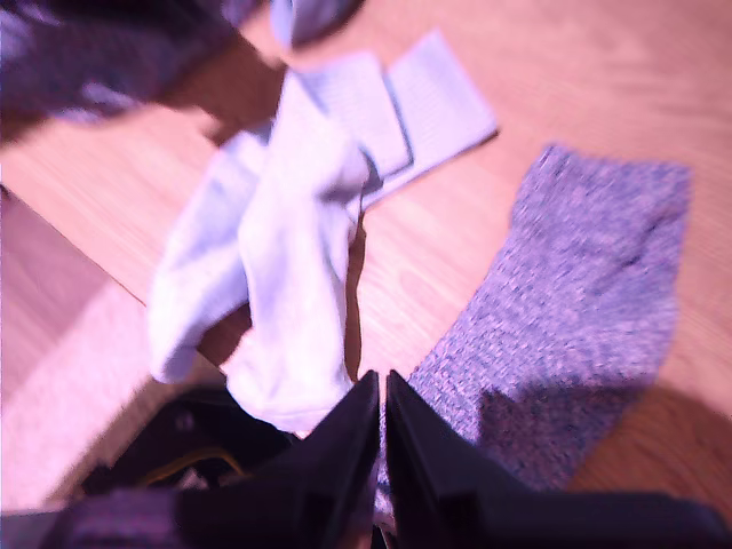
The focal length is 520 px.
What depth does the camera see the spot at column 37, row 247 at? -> The spot at column 37, row 247 sits about 115.2 centimeters away.
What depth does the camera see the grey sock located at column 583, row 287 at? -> The grey sock located at column 583, row 287 sits about 25.8 centimeters away.
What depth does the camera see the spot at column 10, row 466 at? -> The spot at column 10, row 466 sits about 104.0 centimeters away.
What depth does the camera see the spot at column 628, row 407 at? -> The spot at column 628, row 407 sits about 25.1 centimeters away.
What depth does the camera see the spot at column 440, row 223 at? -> The spot at column 440, row 223 sits about 28.7 centimeters away.
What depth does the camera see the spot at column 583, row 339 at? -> The spot at column 583, row 339 sits about 25.1 centimeters away.
